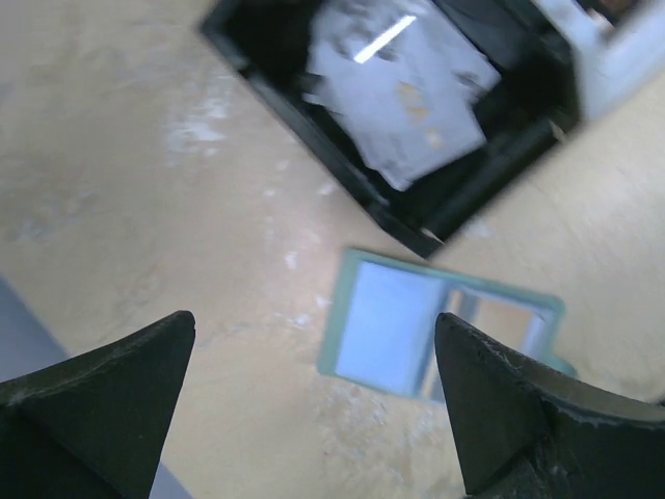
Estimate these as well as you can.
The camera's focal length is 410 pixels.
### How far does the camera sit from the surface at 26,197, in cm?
32.6 cm

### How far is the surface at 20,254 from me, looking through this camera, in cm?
33.8 cm

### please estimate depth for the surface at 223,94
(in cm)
28.5 cm

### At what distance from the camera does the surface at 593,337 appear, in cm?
28.4 cm

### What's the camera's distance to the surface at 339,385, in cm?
32.1 cm

